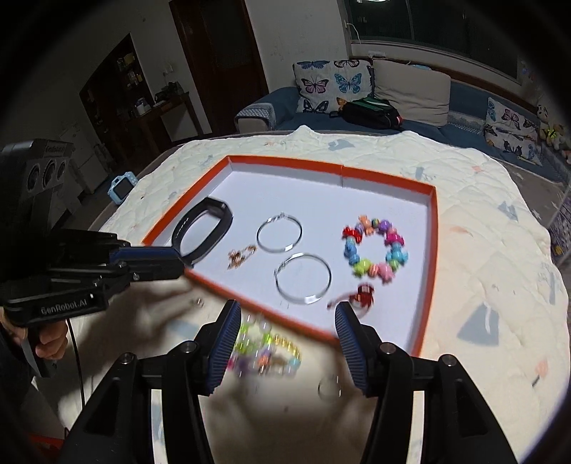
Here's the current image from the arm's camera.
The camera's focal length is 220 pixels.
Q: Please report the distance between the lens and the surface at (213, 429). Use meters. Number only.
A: 0.118
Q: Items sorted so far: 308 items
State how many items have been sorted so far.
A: 308 items
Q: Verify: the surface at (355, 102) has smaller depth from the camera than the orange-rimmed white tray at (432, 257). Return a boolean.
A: False
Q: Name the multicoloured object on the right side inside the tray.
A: It is a colourful beaded bracelet.
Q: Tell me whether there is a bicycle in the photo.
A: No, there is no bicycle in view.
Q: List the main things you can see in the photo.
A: There is a tray holding bracelets and other jewellery, more beaded items beside it, a patterned bedspread, a sofa with cushions, a door, and black gripper parts.
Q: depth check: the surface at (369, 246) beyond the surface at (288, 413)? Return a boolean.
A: True
